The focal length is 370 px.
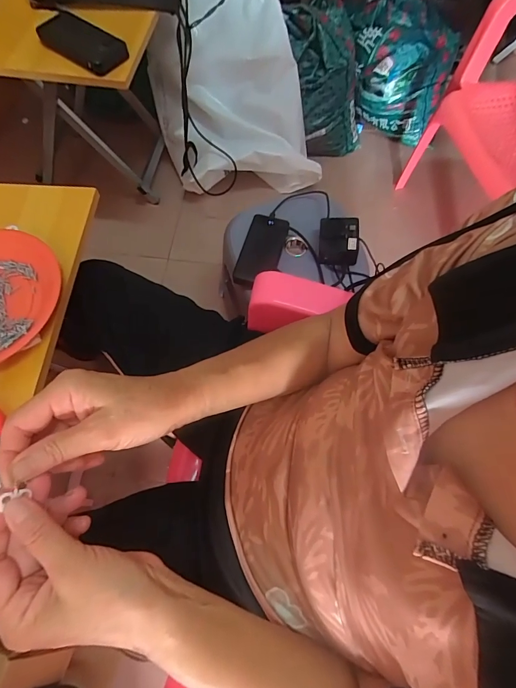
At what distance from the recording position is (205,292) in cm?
105.5

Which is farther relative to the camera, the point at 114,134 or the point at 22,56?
the point at 114,134

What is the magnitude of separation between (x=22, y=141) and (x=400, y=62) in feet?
3.631

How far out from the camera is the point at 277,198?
1138mm

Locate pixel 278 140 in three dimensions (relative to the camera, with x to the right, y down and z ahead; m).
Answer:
(0.056, -0.556, 1.007)

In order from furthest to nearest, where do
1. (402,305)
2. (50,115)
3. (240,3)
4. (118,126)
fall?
(118,126)
(50,115)
(240,3)
(402,305)

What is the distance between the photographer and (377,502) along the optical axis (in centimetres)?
25.5

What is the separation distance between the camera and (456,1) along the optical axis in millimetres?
1188

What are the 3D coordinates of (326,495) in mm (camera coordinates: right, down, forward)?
(55, 122, 297)

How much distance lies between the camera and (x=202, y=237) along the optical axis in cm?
109.2

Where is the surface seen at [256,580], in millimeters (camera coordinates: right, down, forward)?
(-1, 217, 339)

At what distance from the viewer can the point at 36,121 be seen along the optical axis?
110.3 cm

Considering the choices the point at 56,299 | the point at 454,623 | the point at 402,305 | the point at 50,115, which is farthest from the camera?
the point at 50,115

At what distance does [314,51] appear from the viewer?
2.987 feet

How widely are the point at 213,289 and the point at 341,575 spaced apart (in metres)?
0.868

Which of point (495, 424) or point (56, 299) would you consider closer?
point (495, 424)

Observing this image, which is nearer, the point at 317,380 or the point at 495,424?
the point at 495,424

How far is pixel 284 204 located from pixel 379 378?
54.0 centimetres

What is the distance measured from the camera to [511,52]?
1153mm

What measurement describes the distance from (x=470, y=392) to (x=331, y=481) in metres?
0.131

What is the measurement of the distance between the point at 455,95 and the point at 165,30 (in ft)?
2.294

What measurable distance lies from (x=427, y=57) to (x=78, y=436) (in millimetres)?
1184

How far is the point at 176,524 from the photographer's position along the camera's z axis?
41.9 centimetres
